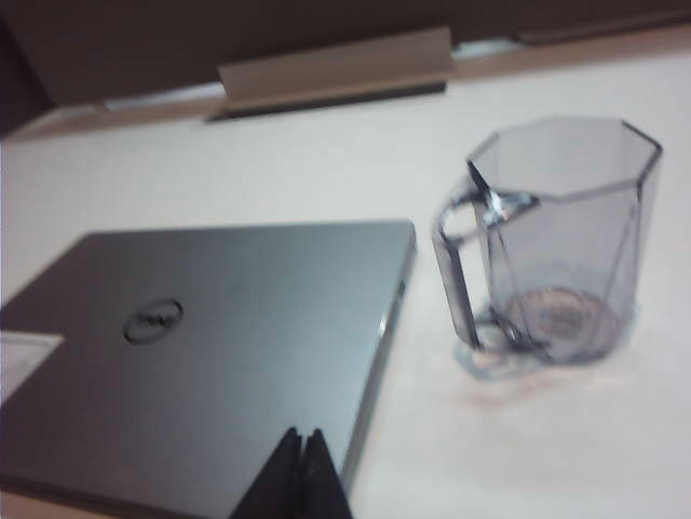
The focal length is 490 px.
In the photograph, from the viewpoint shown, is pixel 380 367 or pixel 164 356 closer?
pixel 380 367

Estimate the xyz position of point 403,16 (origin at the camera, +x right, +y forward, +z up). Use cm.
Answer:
(7.2, 68.5, 33.4)

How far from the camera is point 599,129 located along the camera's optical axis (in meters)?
0.240

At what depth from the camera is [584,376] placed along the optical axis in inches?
9.82

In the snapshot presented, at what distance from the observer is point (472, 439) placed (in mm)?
236

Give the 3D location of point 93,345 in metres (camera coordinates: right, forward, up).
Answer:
(-0.172, 0.329, -0.058)

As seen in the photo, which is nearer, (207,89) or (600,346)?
(600,346)

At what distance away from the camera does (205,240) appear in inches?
16.03

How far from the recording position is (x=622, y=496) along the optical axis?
0.201 meters

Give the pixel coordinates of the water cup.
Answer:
(557, 243)

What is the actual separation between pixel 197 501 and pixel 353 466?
0.236ft

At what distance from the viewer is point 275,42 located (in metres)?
0.762

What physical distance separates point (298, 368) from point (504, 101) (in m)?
0.421

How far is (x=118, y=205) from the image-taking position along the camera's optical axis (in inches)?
22.35

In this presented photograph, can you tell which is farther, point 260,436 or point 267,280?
point 267,280

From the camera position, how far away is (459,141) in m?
0.501

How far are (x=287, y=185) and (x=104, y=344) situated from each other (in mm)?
246

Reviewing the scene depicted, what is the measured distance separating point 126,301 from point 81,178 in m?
0.397
